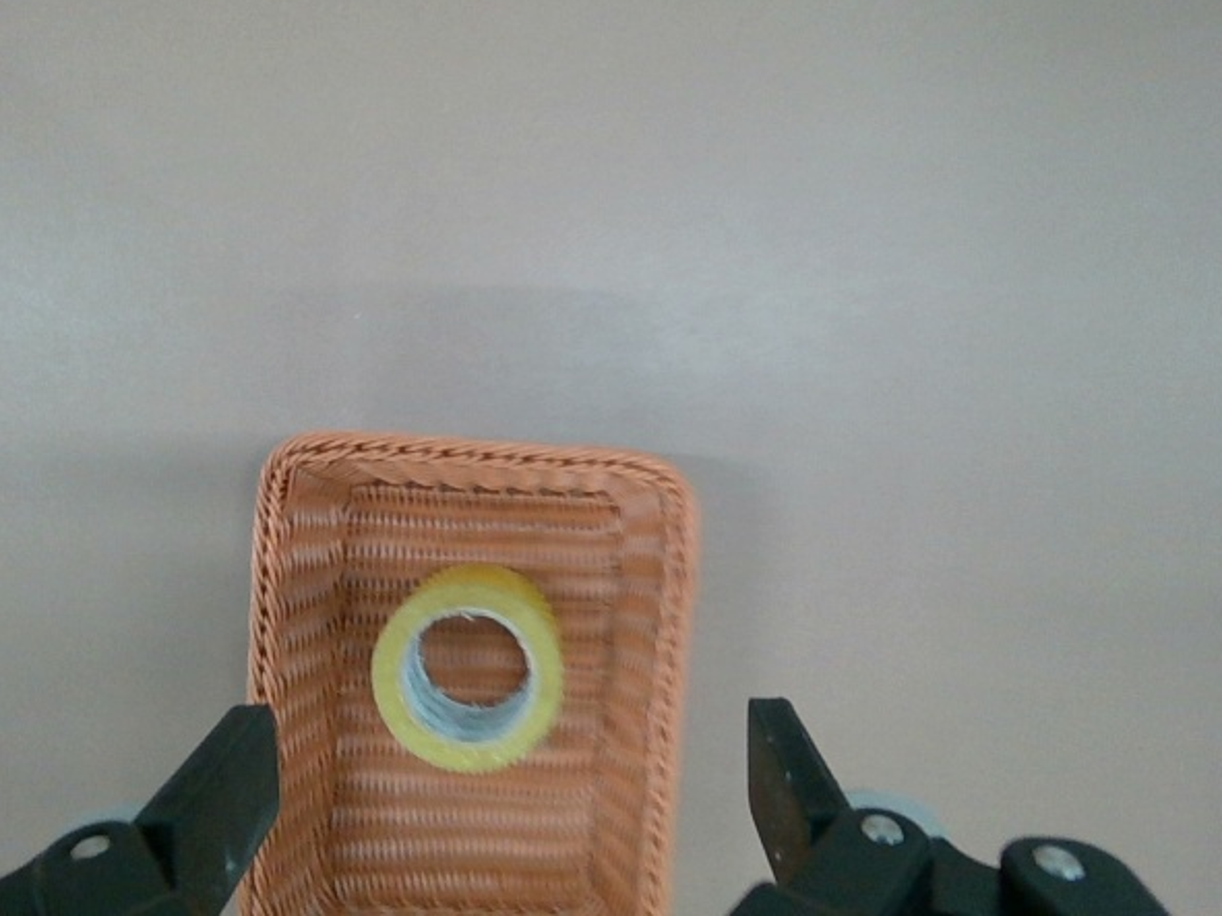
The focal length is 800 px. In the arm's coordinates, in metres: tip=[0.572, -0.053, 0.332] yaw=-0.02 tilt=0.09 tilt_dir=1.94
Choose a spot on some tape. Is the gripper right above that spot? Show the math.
Tape: at (457, 735)
Where the gripper would land: (560, 500)
Offset right in the picture ≈ -0.060 m
Offset up in the picture ≈ -0.134 m
Picture right, in the arm's axes = (cos(yaw), sin(yaw)) = (cos(-0.02), sin(-0.02)) = (1.000, -0.020)
Picture up, in the arm's axes = (-sin(yaw), cos(yaw)) = (0.020, 1.000)
Move = offset right * picture right + offset up * picture up = -0.060 * (1.000, -0.020) + (-0.134) * (0.020, 1.000) = (-0.063, -0.133) m
New position = tip + move = (0.572, -0.053) + (-0.063, -0.133) = (0.509, -0.186) m
Length of the move = sqrt((-0.063)^2 + (-0.133)^2) = 0.147 m
Lined up (within 0.02 m)? 0.147 >= 0.02, so no
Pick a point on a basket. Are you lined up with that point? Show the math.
Basket: at (557, 834)
Where the gripper would land: (560, 500)
Offset right in the picture ≈ -0.004 m
Offset up in the picture ≈ -0.217 m
Picture right, in the arm's axes = (cos(yaw), sin(yaw)) = (cos(-0.02), sin(-0.02)) = (1.000, -0.020)
Picture up, in the arm's axes = (-sin(yaw), cos(yaw)) = (0.020, 1.000)
Move = offset right * picture right + offset up * picture up = -0.004 * (1.000, -0.020) + (-0.217) * (0.020, 1.000) = (-0.008, -0.217) m
New position = tip + move = (0.572, -0.053) + (-0.008, -0.217) = (0.564, -0.270) m
Length of the move = sqrt((-0.008)^2 + (-0.217)^2) = 0.217 m
Lined up (within 0.02 m)? 0.217 >= 0.02, so no
